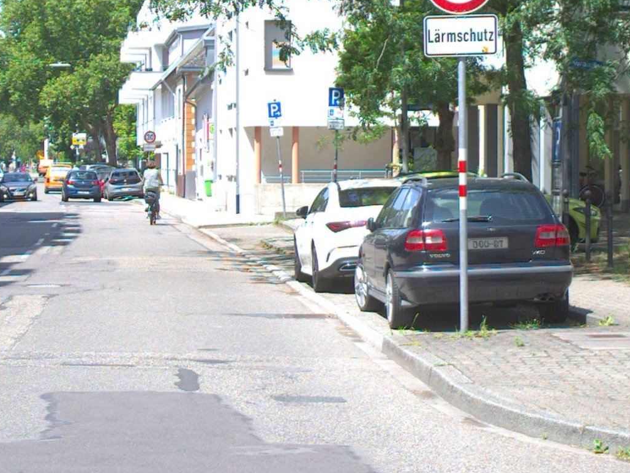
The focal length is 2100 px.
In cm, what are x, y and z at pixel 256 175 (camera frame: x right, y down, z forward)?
(-182, -188, 6533)

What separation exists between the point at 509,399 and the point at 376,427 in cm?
124

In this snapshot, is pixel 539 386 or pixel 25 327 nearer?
pixel 539 386

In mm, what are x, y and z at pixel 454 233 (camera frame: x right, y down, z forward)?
(1283, -26, 19370)

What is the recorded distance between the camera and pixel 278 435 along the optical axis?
39.8 feet

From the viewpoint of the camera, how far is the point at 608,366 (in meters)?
15.2

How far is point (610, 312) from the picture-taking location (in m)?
20.5

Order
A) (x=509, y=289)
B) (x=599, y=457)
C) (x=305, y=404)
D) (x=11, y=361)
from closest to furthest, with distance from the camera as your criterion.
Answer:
(x=599, y=457), (x=305, y=404), (x=11, y=361), (x=509, y=289)

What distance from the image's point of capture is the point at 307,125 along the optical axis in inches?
2558

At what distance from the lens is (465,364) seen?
15485 mm

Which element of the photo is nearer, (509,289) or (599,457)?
(599,457)

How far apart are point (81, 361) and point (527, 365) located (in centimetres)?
360

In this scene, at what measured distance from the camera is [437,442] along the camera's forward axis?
12035 mm

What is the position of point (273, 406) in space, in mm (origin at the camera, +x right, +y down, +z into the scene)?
(-266, 1090, 13579)

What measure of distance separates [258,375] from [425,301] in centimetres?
429

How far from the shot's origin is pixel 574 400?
13.5 m

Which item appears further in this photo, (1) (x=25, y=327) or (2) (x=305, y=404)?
(1) (x=25, y=327)

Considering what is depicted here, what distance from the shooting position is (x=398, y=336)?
19.4 m

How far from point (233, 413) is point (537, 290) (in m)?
6.80

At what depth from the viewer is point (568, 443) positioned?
12.0 metres

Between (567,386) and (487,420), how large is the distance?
109 centimetres

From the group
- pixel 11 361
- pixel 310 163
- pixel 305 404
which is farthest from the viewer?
pixel 310 163

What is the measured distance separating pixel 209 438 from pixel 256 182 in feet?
176
